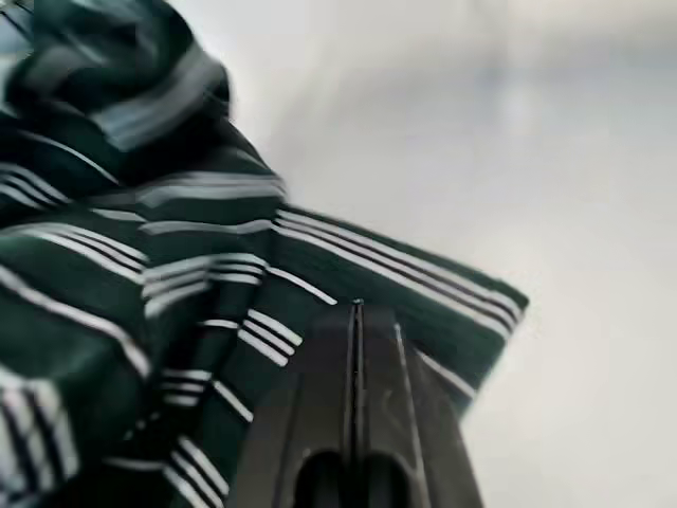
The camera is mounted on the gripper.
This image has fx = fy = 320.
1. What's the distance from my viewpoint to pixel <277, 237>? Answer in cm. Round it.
12 cm
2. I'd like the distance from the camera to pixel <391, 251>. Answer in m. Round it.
0.10 m
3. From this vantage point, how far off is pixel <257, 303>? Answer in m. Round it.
0.11 m
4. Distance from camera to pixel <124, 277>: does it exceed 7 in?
no
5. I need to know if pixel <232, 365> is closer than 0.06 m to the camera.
no
